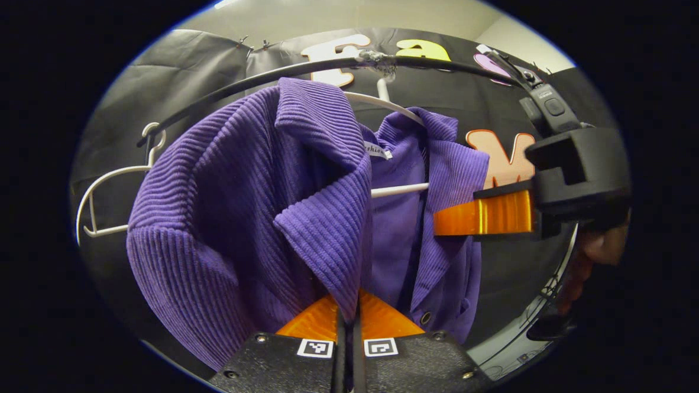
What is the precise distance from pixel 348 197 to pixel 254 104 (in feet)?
0.247

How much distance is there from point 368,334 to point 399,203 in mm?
132

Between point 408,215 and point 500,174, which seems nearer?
point 408,215

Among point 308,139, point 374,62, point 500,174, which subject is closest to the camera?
point 308,139

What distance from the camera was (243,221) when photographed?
0.313 ft

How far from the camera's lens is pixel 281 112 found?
3.03 inches

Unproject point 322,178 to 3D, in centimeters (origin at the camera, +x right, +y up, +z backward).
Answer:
(-1.4, 1.1, -9.8)

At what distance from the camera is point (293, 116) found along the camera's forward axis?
0.254ft

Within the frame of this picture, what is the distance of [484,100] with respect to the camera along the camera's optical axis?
0.441m

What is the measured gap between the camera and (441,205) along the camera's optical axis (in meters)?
0.160

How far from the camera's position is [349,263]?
0.281 feet

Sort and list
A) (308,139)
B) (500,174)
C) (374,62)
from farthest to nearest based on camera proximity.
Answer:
1. (500,174)
2. (374,62)
3. (308,139)

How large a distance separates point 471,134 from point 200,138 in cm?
59.6

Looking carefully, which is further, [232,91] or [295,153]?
[232,91]

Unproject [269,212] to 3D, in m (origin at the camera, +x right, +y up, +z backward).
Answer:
(-0.041, -0.009, -0.091)

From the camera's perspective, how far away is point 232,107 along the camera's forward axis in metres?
0.078

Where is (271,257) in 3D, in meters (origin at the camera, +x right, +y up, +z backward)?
(-0.043, -0.038, -0.093)

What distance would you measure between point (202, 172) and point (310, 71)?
173mm

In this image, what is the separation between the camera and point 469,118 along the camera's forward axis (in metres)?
0.452

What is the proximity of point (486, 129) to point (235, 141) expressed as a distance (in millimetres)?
643

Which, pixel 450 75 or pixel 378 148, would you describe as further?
pixel 450 75

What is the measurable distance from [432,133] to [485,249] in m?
0.529

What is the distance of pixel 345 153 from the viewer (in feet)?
0.307
